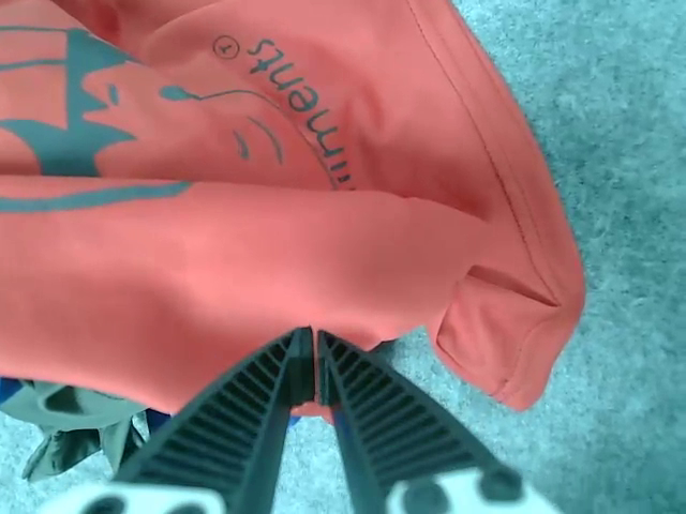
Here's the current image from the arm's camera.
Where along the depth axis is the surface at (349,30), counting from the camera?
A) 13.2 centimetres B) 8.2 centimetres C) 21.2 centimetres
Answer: C) 21.2 centimetres
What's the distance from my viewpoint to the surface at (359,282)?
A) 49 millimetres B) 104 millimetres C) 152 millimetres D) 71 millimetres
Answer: C) 152 millimetres
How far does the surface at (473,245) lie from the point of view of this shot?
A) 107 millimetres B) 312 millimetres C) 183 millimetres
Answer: C) 183 millimetres
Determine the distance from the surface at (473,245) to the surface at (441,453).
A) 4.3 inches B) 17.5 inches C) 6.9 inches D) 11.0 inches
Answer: A) 4.3 inches
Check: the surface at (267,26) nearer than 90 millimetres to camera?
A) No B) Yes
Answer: A) No
